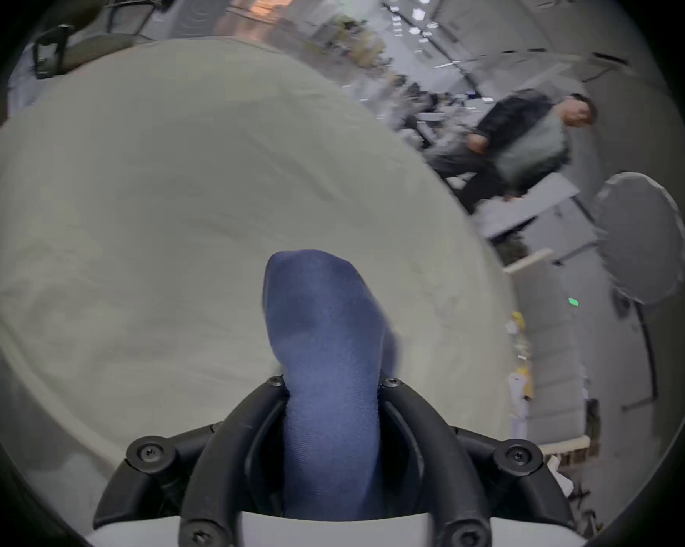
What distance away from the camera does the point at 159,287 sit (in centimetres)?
14.5

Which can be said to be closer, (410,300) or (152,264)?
(152,264)

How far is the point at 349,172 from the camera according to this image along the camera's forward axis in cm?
40.4

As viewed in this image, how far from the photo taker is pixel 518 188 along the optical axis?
3.167 feet

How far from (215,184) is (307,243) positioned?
0.442 ft

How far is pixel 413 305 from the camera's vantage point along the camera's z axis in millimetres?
358

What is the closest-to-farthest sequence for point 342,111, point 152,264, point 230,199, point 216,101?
point 152,264
point 230,199
point 216,101
point 342,111

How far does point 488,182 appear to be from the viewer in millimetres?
1046

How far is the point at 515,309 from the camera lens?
107.6 cm

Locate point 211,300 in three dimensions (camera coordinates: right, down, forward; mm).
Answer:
(-116, 24, 172)

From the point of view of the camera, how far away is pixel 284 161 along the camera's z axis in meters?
0.301

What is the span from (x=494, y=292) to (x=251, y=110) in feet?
3.505

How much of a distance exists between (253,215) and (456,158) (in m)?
1.271

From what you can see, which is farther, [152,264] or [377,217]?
[377,217]

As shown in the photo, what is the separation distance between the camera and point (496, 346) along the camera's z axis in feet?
2.031

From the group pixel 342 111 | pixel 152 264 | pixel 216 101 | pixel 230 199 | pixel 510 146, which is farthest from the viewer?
pixel 510 146

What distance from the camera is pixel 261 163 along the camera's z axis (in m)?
0.271

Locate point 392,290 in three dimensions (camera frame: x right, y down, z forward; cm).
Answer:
(7.8, 2.7, 33.5)

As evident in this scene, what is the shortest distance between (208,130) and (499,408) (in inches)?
38.77

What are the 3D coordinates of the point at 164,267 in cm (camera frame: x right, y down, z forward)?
(-15.8, -0.6, 15.3)

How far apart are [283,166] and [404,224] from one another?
0.921 ft

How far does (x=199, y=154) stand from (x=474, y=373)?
67.7 centimetres

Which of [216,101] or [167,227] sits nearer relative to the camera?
[167,227]
